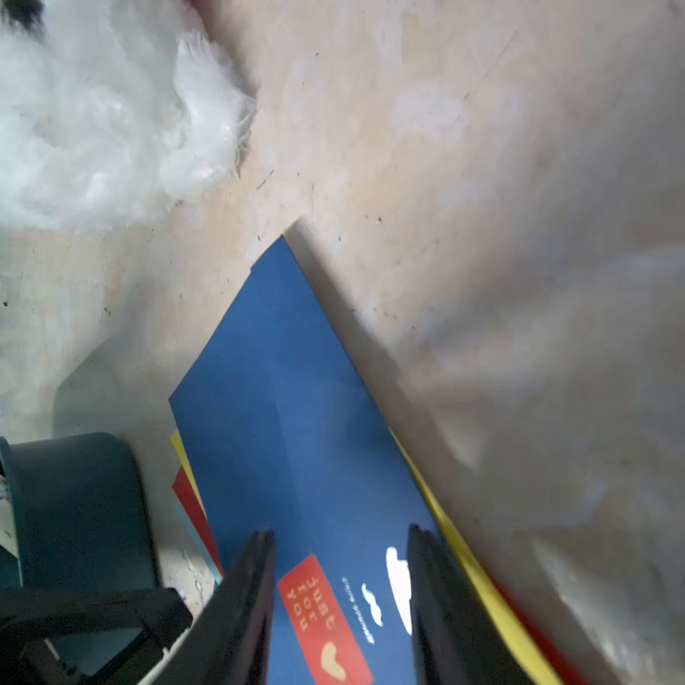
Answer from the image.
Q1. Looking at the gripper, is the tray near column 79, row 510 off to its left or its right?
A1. Hmm, left.

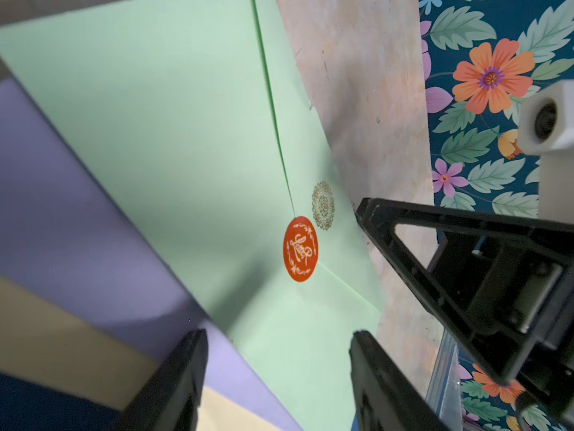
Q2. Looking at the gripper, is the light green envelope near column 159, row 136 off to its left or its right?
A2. Hmm, left.

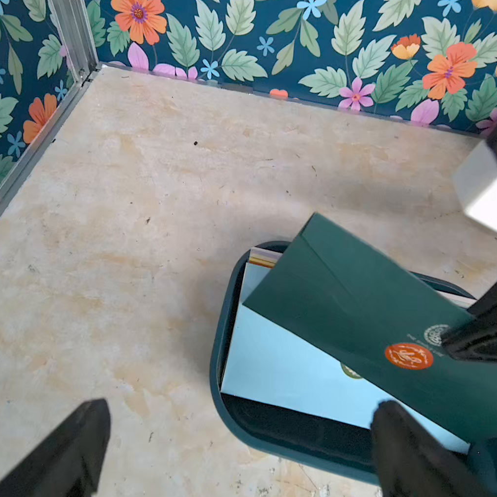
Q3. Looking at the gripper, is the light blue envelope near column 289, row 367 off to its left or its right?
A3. Hmm, right.

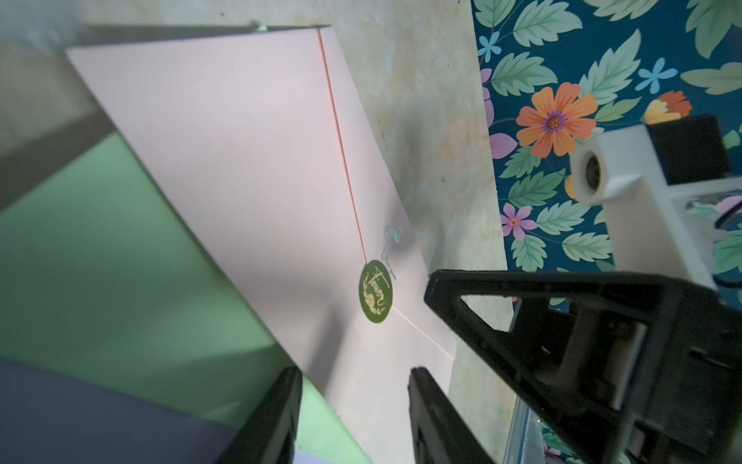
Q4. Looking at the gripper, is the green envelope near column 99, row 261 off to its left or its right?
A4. Hmm, left.

